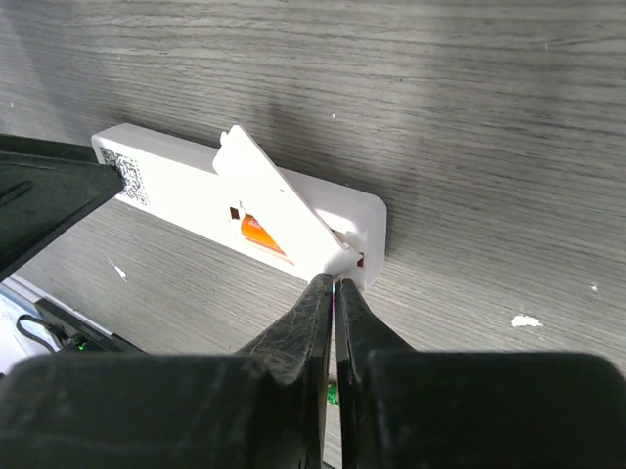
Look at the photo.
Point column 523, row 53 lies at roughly 10 centimeters from the camera.
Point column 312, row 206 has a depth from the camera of 14 centimeters.
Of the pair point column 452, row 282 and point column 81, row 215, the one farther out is point column 81, row 215.
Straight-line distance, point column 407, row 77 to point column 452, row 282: 7 centimeters.
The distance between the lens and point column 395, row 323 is 18 centimeters.
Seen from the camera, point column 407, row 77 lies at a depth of 12 centimeters.
